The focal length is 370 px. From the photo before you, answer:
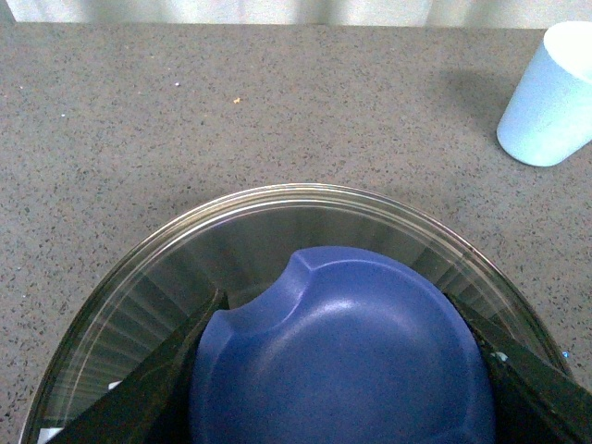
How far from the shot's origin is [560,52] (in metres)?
0.266

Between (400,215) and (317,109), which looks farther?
(317,109)

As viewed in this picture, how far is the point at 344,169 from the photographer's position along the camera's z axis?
10.98 inches

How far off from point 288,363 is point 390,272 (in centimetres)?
3.0

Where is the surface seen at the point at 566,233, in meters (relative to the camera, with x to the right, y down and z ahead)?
(0.193, 0.004, 0.260)

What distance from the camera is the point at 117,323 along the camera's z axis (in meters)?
0.131

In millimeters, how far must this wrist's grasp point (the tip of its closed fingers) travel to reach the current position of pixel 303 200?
61

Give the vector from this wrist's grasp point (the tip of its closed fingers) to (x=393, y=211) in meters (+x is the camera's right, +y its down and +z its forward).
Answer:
(0.033, -0.028, 0.054)

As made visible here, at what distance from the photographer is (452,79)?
35.3 cm

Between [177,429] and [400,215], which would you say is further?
[400,215]

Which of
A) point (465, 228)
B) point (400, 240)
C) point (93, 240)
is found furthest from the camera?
point (465, 228)

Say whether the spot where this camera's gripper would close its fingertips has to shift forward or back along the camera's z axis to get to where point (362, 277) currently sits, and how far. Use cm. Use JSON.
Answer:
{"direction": "back", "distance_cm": 1.8}

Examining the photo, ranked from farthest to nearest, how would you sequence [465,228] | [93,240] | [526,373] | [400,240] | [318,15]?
[318,15]
[465,228]
[93,240]
[400,240]
[526,373]

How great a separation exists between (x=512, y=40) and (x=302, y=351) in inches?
18.20

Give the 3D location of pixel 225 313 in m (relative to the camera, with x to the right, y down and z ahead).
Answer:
(-0.015, 0.019, 0.081)

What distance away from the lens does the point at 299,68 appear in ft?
1.135

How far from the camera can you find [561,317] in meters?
0.225

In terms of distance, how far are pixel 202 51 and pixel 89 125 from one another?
0.430 feet

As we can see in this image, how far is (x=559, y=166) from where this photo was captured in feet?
0.976

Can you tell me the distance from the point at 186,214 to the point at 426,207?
0.181 m

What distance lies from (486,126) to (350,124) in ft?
0.396

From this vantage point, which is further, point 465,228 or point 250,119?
point 250,119

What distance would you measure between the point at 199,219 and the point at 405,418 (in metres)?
0.101

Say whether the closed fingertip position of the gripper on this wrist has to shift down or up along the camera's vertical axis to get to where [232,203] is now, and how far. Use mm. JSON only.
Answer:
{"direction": "up", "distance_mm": 31}

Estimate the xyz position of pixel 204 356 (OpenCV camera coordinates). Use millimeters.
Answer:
(-18, 26, 75)

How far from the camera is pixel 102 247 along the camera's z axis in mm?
232

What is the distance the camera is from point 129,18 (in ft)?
1.231
